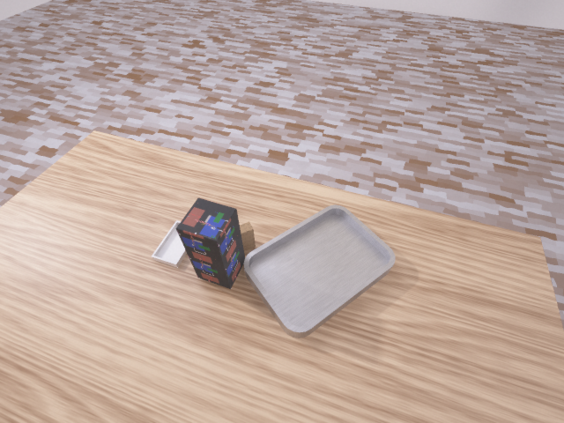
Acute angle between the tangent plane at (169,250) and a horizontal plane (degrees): 0 deg
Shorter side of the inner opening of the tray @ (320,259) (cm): 13.8 cm
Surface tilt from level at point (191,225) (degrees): 0 deg
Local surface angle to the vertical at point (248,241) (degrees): 0 deg
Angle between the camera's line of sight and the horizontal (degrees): 51 deg
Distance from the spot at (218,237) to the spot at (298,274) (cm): 16.8 cm
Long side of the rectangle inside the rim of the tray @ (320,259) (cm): 20.3 cm
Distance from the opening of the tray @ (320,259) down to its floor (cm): 1.8 cm
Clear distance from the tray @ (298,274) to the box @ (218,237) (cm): 0.6 cm
